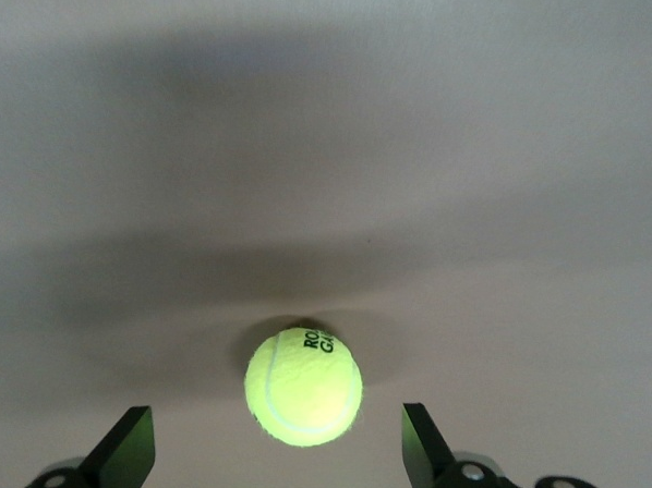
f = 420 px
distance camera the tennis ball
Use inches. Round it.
9in.
